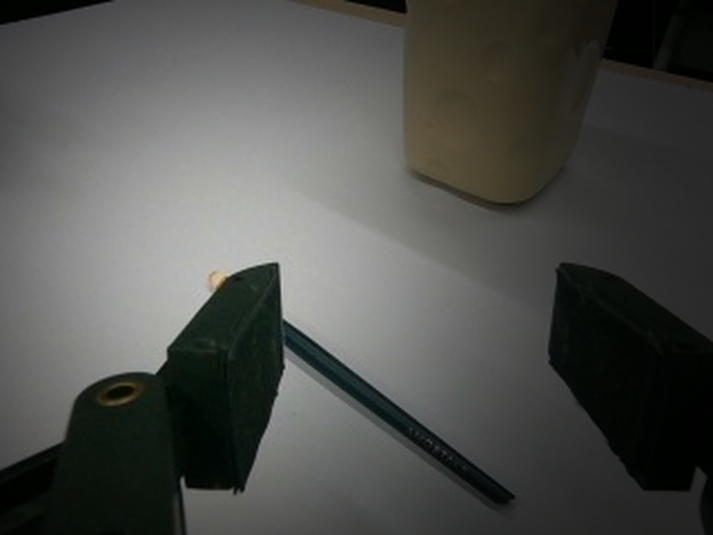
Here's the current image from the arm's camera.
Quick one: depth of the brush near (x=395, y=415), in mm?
164 mm
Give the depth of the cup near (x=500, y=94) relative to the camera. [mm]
210 mm
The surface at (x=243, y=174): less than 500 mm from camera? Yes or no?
yes
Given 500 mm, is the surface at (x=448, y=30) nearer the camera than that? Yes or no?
yes
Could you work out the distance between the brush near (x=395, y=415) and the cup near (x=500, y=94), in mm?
143 mm
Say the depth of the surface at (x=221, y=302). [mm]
84 mm
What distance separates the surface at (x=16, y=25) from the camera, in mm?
528 mm
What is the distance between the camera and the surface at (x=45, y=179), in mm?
297 mm
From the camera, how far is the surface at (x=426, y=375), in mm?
181 mm
